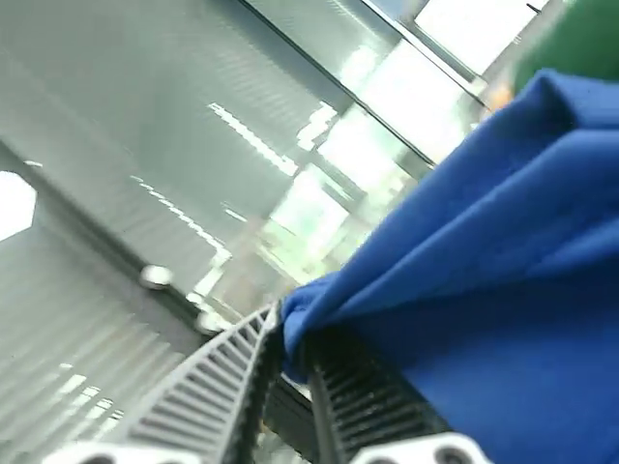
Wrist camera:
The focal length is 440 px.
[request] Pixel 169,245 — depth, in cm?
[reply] Approximately 89.6 centimetres.
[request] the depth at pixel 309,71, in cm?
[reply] Pixel 309,71 sits about 173.4 centimetres away.
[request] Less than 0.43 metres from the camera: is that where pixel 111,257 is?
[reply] no
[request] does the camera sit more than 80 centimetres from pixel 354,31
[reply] yes
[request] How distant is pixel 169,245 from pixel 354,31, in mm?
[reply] The distance is about 1576 millimetres.
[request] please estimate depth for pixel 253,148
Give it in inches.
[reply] That's 49.4 inches.
